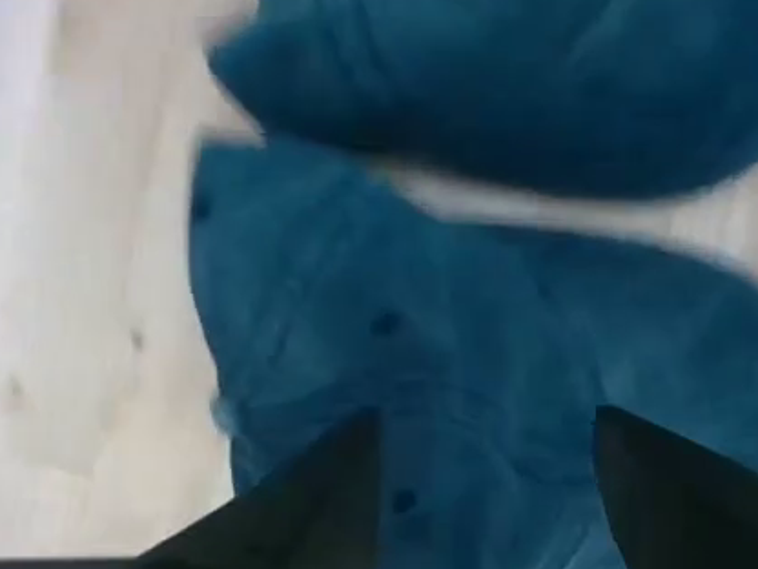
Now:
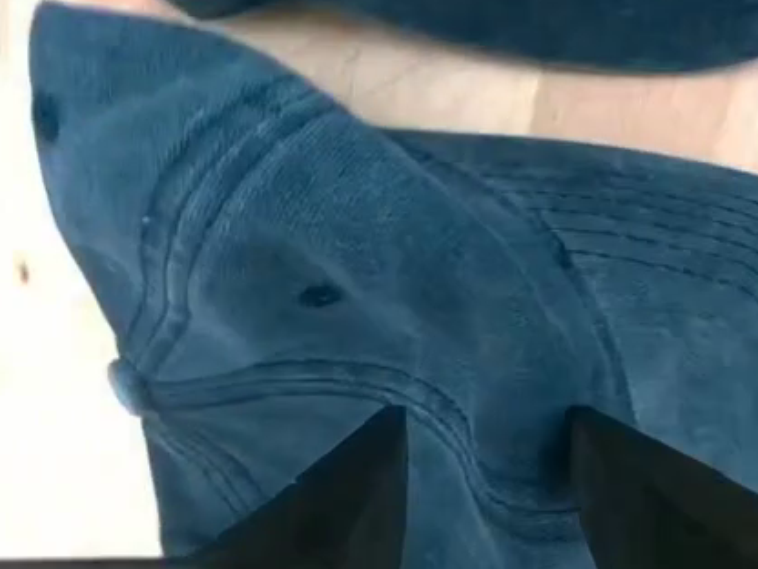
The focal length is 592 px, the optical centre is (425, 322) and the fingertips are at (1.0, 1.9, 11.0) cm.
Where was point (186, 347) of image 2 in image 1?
[279, 374]
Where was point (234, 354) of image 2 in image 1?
[314, 377]
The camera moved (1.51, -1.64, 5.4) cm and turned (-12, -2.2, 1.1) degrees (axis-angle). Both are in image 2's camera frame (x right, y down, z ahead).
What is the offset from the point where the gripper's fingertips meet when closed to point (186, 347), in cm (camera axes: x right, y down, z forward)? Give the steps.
Same point in image 1: (279, 374)
Lens distortion: small
With the camera's turn undone = (279, 374) rotated by (12, 2.2, -1.1) degrees = (302, 252)
Disparity in x = 302 - 186 = 116 px
Pixels from centre = 302 - 425 = -123 px
Depth = (focal length · move right - pixels from centre · move ahead) / disparity = (592 · 1.51 - (-123) · 5.4) / 116 = (893.92 - (-664.2)) / 116 = 1558.12 / 116 = 13.4 cm
Right of the camera = (x - centre x) · depth / focal length = (186 - 425) · 13.4 / 592 = -5.4 cm
Down from the camera = (y - centre y) · depth / focal length = (347 - 322) · 13.4 / 592 = 0.6 cm
From the fingertips = (right, down, depth) - fingertips = (-5.4, 0.6, 13.4) - (1.0, 1.9, 11.0) = (-6.4, -1.3, 2.4) cm
Between the fingers? no
